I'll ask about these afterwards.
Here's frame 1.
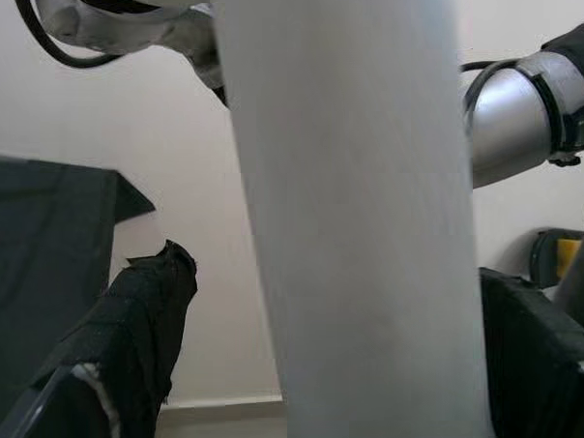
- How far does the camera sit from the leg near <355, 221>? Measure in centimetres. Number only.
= 6.0
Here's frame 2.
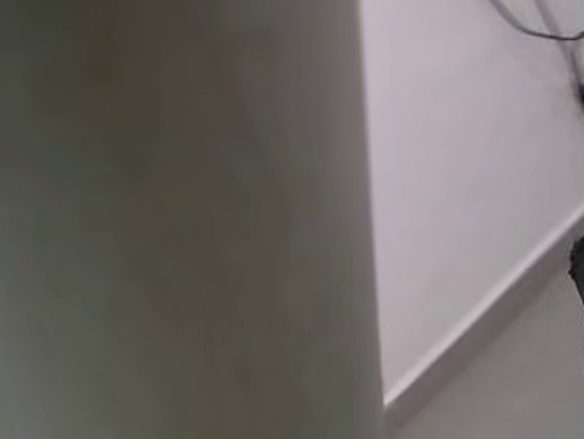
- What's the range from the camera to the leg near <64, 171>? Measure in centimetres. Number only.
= 6.0
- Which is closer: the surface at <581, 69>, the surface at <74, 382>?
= surface at <74, 382>
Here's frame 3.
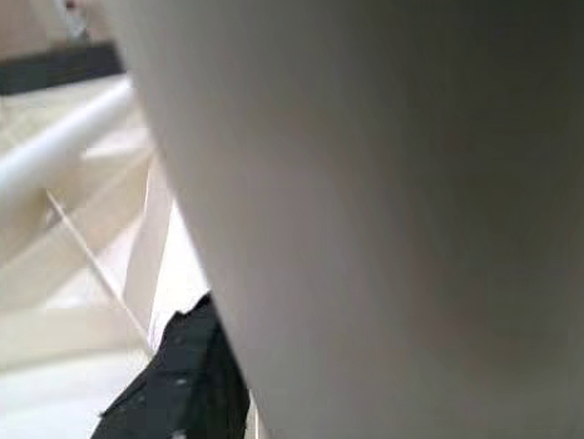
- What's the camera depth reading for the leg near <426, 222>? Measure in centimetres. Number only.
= 4.8
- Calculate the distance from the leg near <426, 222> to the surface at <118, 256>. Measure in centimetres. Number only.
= 27.0
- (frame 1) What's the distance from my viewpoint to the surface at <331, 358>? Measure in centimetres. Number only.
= 6.5
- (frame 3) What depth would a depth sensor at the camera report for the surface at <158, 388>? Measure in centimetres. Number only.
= 6.6
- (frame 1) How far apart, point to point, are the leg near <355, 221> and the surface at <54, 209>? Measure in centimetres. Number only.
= 59.9
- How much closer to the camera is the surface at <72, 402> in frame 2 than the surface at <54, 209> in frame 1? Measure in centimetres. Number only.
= 48.0
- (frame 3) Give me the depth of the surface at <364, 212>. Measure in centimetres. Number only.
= 4.9
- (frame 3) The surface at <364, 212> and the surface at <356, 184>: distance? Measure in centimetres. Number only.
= 0.3
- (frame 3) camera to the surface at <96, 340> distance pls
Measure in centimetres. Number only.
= 25.4
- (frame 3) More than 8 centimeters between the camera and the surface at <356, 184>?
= no
